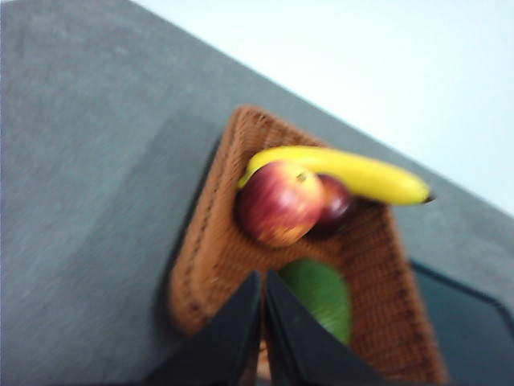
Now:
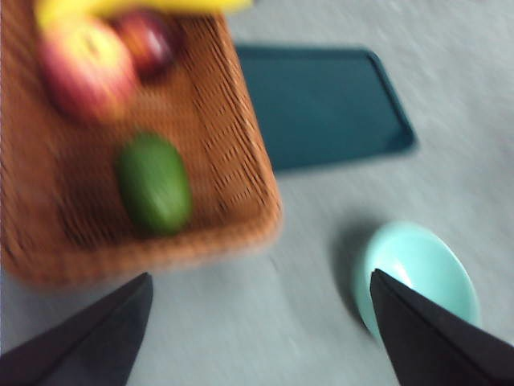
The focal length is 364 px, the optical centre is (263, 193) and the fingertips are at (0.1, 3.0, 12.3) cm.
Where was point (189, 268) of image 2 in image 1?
out of view
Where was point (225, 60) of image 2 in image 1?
[390, 243]
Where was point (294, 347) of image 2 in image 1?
out of view
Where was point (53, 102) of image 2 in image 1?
[240, 220]
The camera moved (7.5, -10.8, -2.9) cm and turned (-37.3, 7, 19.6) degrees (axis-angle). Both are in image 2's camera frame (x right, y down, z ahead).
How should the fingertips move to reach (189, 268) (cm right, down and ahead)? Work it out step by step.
In image 1: out of view, so can't triangulate
Depth by eye: about 31.6 cm
Right of the camera = (x - centre x) * depth / focal length = (189 - 263) * 31.6 / 364 = -6.4 cm
Down from the camera = (y - centre y) * depth / focal length = (268 - 193) * 31.6 / 364 = 6.5 cm
From the fingertips = (right, down, depth) - fingertips = (-6.4, 6.5, 31.6) - (0.1, 3.0, 12.3) = (-6.5, 3.5, 19.3) cm
Is that point where the fingertips would close? no
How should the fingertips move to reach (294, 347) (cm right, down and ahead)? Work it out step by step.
In image 1: out of view, so can't triangulate
Depth by eye: about 32.4 cm
Right of the camera = (x - centre x) * depth / focal length = (294 - 263) * 32.4 / 364 = 2.8 cm
Down from the camera = (y - centre y) * depth / focal length = (347 - 193) * 32.4 / 364 = 13.7 cm
From the fingertips = (right, down, depth) - fingertips = (2.8, 13.7, 32.4) - (0.1, 3.0, 12.3) = (2.7, 10.7, 20.1) cm
Is that point where the fingertips would close? no
